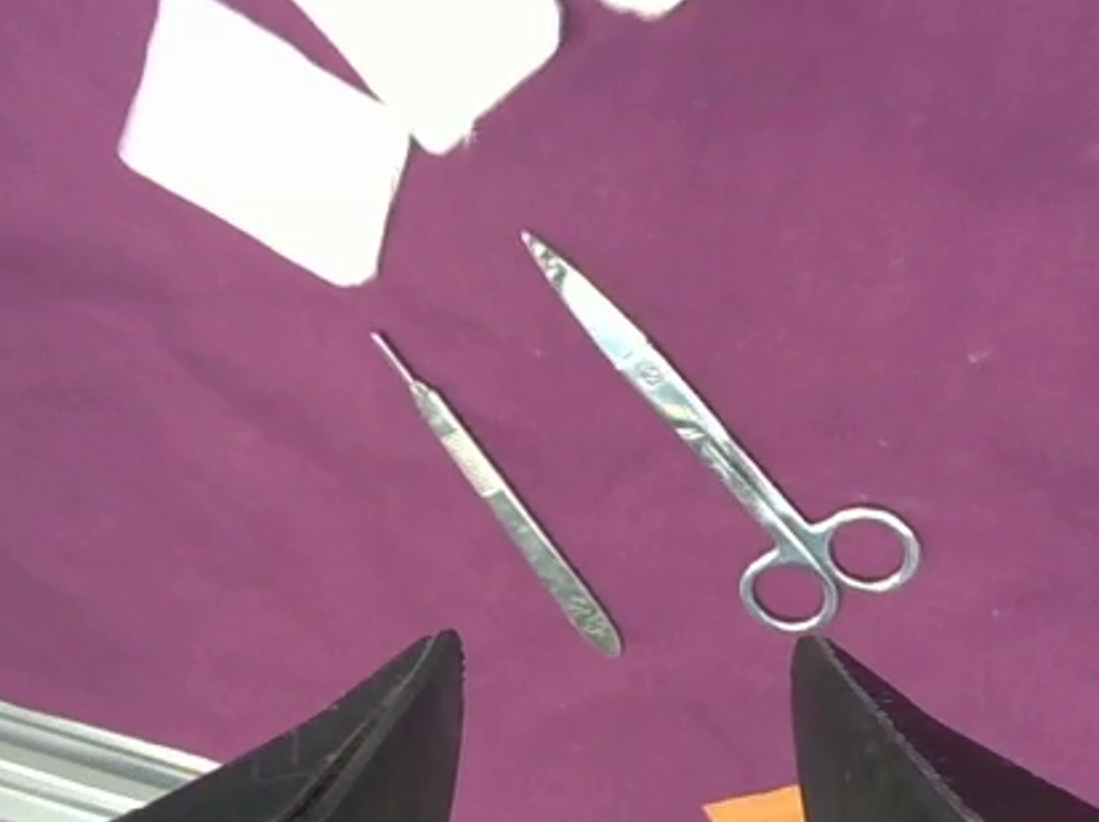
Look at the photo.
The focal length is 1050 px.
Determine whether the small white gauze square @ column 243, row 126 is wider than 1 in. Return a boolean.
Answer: True
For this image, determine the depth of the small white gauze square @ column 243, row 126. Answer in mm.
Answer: I'd estimate 253 mm.
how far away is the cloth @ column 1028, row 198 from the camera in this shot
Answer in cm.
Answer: The depth is 22.5 cm.
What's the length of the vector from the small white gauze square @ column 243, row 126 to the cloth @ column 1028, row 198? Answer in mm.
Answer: The distance is about 184 mm.
